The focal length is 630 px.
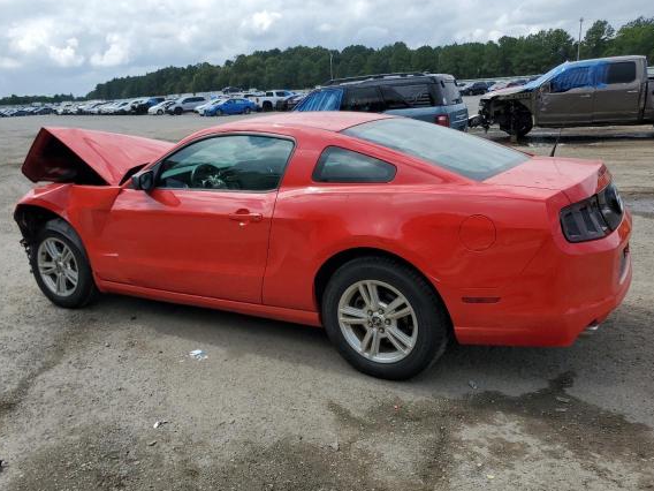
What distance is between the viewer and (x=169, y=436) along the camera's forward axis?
3.34 metres

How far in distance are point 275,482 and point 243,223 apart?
1.72 m

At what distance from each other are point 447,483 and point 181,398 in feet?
5.53

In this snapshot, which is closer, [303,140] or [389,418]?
[389,418]

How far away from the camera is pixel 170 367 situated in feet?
13.6

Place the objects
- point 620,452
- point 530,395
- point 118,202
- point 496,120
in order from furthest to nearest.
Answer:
point 496,120 > point 118,202 > point 530,395 > point 620,452

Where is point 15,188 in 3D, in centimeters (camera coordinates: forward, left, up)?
(1205, 603, 110)

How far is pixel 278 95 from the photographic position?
51104mm

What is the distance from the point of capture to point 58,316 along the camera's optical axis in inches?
204

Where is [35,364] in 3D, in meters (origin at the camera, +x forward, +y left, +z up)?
(4.32, 2.02, -0.82)

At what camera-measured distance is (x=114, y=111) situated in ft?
216

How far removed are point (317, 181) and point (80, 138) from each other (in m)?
2.43

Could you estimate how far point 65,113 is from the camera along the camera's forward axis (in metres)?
76.9

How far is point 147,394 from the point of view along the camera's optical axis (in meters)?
3.79

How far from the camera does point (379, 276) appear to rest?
11.7ft

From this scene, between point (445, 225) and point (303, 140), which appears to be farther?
point (303, 140)

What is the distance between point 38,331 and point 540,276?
3.79 m

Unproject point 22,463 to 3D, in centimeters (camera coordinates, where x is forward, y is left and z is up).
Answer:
(318, 155, -111)

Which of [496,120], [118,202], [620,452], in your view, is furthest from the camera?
[496,120]

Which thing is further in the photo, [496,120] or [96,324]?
[496,120]

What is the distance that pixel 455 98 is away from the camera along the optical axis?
40.4 feet

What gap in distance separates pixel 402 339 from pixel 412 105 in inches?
349

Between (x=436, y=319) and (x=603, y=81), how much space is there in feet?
43.1
